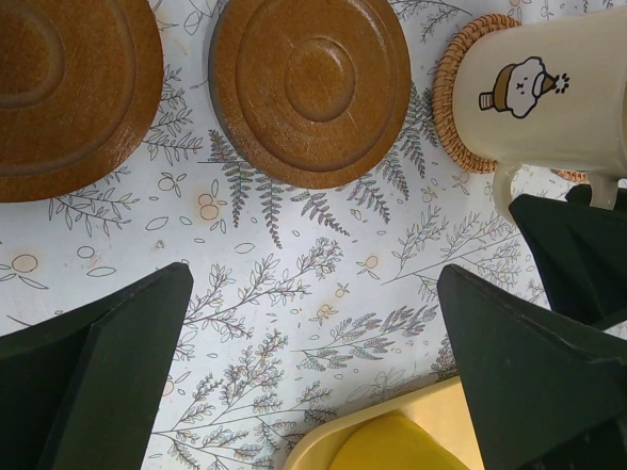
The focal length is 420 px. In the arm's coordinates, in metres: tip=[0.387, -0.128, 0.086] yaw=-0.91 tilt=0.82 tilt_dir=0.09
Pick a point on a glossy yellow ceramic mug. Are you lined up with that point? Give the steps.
Glossy yellow ceramic mug: pixel (561, 94)
Going straight down, the gripper lands at: (243, 230)
Offset right in the image ≈ 0.128 m
Offset up in the image ≈ 0.067 m
Image right, in the arm's axes = (cos(yaw), sin(yaw)) = (cos(-0.91), sin(-0.91)) = (0.614, -0.790)
Image up, in the arm's axes = (-sin(yaw), cos(yaw)) = (0.790, 0.614)
Move = offset right × image right + offset up × image up = 0.128 × (0.614, -0.790) + 0.067 × (0.790, 0.614) = (0.132, -0.060) m
Goal = tip + move = (0.387, -0.128) + (0.132, -0.060) = (0.519, -0.188) m
Length of the move = √(0.132² + (-0.060)²) = 0.145 m
Lined up (within 0.02 m)? 0.145 ≥ 0.02, so no
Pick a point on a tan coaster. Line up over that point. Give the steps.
Tan coaster: pixel (489, 22)
Going straight down, the gripper lands at: (243, 230)
Offset right in the image ≈ 0.158 m
Offset up in the image ≈ 0.115 m
Image right, in the arm's axes = (cos(yaw), sin(yaw)) = (cos(-0.91), sin(-0.91)) = (0.614, -0.790)
Image up, in the arm's axes = (-sin(yaw), cos(yaw)) = (0.790, 0.614)
Move = offset right × image right + offset up × image up = 0.158 × (0.614, -0.790) + 0.115 × (0.790, 0.614) = (0.188, -0.054) m
Goal = tip + move = (0.387, -0.128) + (0.188, -0.054) = (0.575, -0.182) m
Length of the move = √(0.188² + (-0.054)²) = 0.196 m
Lined up to begin with (within 0.02 m)? 0.196 ≥ 0.02, so no
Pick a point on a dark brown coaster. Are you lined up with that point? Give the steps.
Dark brown coaster: pixel (310, 69)
Going straight down, the gripper lands at: (243, 230)
Offset right in the image ≈ 0.035 m
Offset up in the image ≈ 0.079 m
Image right, in the arm's axes = (cos(yaw), sin(yaw)) = (cos(-0.91), sin(-0.91)) = (0.614, -0.790)
Image up, in the arm's axes = (-sin(yaw), cos(yaw)) = (0.790, 0.614)
Move = offset right × image right + offset up × image up = 0.035 × (0.614, -0.790) + 0.079 × (0.790, 0.614) = (0.084, 0.021) m
Goal = tip + move = (0.387, -0.128) + (0.084, 0.021) = (0.471, -0.107) m
Length of the move = √(0.084² + 0.021²) = 0.087 m
Lined up (within 0.02 m)? 0.087 ≥ 0.02, so no
